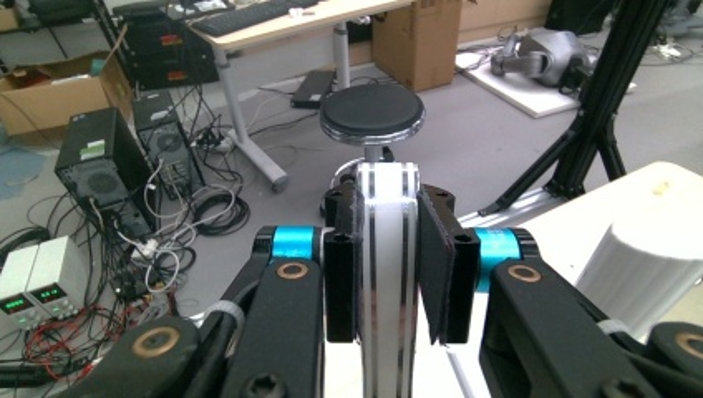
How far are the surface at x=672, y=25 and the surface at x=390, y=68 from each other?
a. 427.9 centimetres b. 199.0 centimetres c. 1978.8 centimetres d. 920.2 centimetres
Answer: b
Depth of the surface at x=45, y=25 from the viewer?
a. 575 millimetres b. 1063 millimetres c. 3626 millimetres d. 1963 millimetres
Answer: d
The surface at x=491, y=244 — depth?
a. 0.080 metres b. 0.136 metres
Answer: a
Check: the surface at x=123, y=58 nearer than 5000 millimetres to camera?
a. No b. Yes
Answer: b
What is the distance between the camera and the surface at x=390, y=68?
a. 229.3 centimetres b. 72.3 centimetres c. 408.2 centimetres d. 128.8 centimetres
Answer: a
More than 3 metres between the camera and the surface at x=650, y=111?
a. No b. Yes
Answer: a
